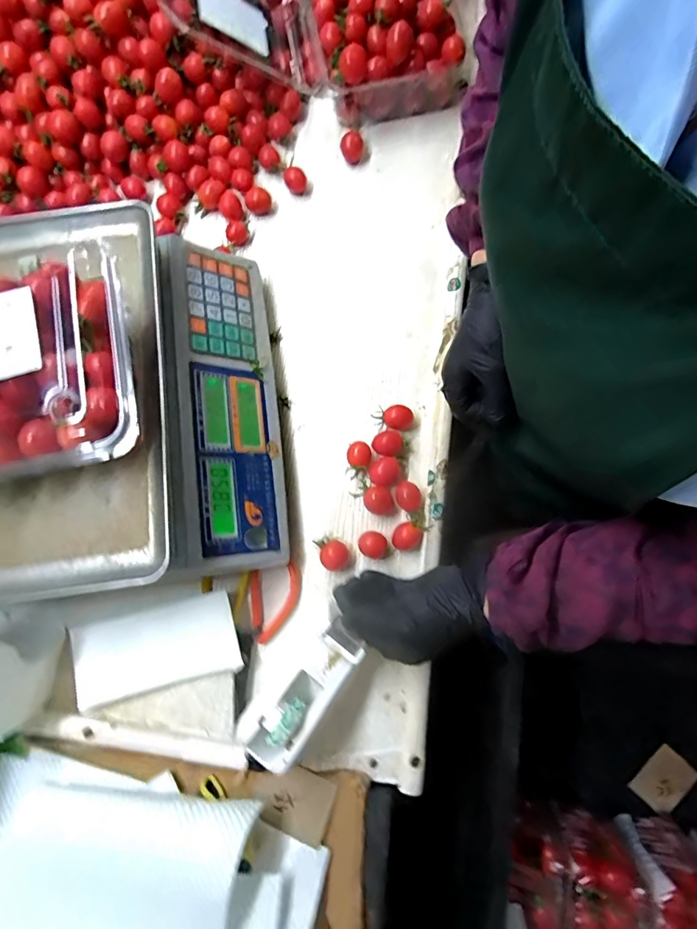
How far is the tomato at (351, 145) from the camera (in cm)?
53.3
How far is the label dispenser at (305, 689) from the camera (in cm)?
37.1
